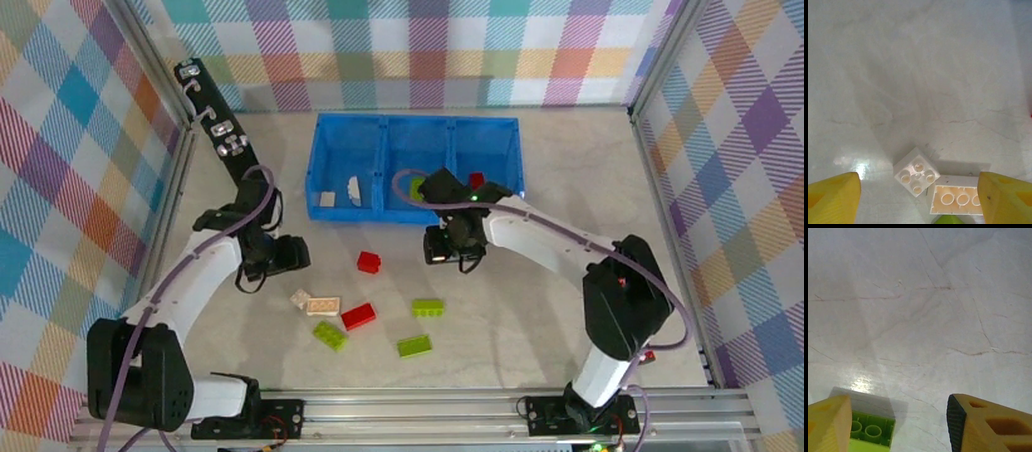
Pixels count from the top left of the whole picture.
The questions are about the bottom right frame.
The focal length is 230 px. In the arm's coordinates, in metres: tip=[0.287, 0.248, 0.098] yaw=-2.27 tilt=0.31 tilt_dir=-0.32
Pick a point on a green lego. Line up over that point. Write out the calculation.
Green lego: pixel (868, 434)
Spot straight below the gripper: (911, 347)
Error right in the picture ≈ -0.033 m
Error up in the picture ≈ -0.066 m
Picture right, in the arm's axes = (cos(yaw), sin(yaw)) = (cos(-2.27), sin(-2.27)) = (-0.644, -0.765)
Picture up, in the arm's axes = (-sin(yaw), cos(yaw)) = (0.765, -0.644)
Move = error right × picture right + error up × picture up = -0.033 × (-0.644, -0.765) + (-0.066) × (0.765, -0.644) = (-0.029, 0.068) m
New position = tip + move = (0.287, 0.248) + (-0.029, 0.068) = (0.258, 0.316) m
Distance to move = √((-0.029)² + 0.068²) = 0.074 m
Lined up to begin with (within 0.02 m)? 0.074 ≥ 0.02, so no
